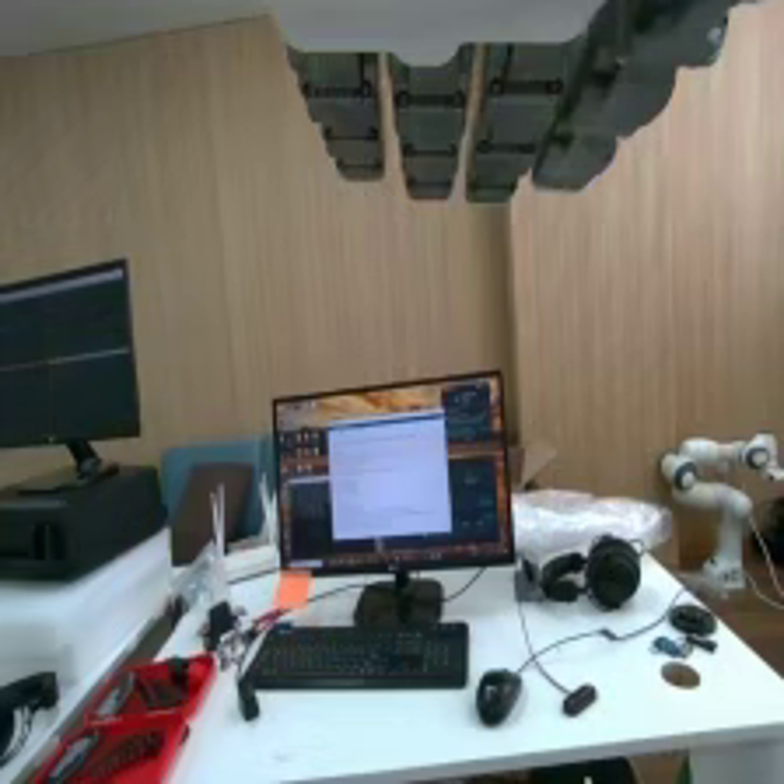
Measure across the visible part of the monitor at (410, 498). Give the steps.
Real span: about 51.6 cm
Edge pixels: (281, 508), (508, 491)
Span in pixels = sqrt((508 - 281)^2 + (508 - 491)^2) = 228 px
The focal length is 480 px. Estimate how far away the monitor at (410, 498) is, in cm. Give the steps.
Distance from the camera = focal length * real span / span in pixels = 480 * 51.6 / 228 = 108.6 cm
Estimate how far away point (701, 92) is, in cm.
240.5
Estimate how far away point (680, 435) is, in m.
2.54
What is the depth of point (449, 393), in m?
1.06
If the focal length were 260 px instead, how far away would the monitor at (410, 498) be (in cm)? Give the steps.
Distance from the camera = focal length * real span / span in pixels = 260 * 51.6 / 228 = 58.8 cm
